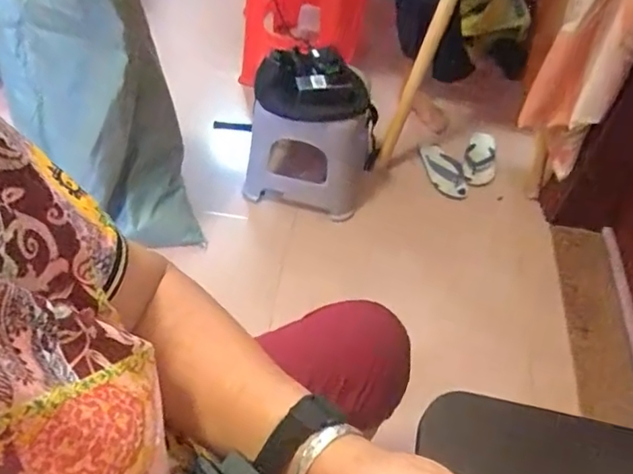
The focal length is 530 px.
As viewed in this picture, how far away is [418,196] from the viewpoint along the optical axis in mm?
1516

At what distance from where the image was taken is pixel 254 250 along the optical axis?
149.0cm

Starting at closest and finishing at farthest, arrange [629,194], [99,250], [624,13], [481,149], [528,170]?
[99,250], [624,13], [629,194], [528,170], [481,149]

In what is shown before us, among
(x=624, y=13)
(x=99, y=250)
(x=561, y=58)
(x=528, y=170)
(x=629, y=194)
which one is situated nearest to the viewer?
(x=99, y=250)

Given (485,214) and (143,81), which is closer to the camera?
(143,81)

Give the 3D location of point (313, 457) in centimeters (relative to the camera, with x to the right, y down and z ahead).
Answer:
(-0.2, 12.0, 28.9)

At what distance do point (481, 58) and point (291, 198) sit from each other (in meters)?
0.742

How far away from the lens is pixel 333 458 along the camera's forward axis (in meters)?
0.284

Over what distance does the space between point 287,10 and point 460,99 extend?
2.085ft

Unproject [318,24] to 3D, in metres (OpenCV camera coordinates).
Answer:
(0.005, -0.680, 1.692)

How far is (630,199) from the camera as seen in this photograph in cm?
129.8

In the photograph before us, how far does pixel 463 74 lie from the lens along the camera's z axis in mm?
1685

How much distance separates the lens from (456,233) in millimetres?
1466

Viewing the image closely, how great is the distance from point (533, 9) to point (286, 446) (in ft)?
5.591

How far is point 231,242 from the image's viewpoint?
59.13 inches

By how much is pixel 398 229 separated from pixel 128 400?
1.247m

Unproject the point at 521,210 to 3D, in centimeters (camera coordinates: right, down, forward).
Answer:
(57.9, -7.5, 149.3)

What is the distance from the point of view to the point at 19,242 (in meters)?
0.242

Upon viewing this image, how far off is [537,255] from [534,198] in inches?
7.95

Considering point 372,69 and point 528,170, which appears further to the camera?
point 372,69

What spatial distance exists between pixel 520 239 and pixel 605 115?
1.271ft

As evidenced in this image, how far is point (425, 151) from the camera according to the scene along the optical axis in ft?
5.290

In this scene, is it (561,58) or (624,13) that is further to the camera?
(561,58)
